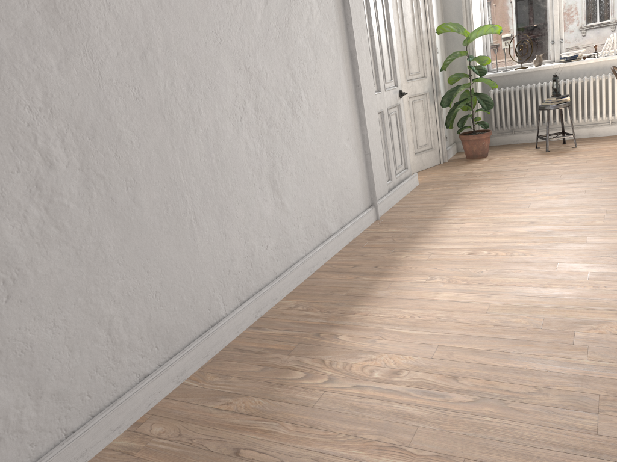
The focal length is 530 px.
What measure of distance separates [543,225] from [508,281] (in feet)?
3.34

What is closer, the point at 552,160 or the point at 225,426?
the point at 225,426

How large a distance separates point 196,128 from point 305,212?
1.19 metres

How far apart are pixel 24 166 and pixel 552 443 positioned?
2.12m

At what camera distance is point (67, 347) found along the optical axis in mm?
2119

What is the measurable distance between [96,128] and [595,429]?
87.8 inches

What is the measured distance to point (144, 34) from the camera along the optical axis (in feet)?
8.13

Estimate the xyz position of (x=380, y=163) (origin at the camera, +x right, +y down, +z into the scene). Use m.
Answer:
(0.67, -0.67, 4.95)

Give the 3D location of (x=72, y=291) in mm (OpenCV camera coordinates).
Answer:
(-947, 224, 2139)

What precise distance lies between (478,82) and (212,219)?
203 inches

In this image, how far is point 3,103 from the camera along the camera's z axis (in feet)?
6.25

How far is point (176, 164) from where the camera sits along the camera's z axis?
2.65 metres

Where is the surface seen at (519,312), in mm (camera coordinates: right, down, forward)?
(1080, 394, 2733)

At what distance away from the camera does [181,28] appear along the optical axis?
2.69m

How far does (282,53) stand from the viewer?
350cm

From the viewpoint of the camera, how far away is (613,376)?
2.11 metres

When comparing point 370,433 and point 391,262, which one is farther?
point 391,262

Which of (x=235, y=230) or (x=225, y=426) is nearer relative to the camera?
(x=225, y=426)

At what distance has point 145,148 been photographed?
2.48 metres

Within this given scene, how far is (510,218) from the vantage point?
13.7 feet

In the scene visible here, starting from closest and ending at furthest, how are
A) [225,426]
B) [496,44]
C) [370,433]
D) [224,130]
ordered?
[370,433] < [225,426] < [224,130] < [496,44]

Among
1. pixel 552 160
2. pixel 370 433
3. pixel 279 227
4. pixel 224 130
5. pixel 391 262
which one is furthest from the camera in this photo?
pixel 552 160

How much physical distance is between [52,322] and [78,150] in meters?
0.69
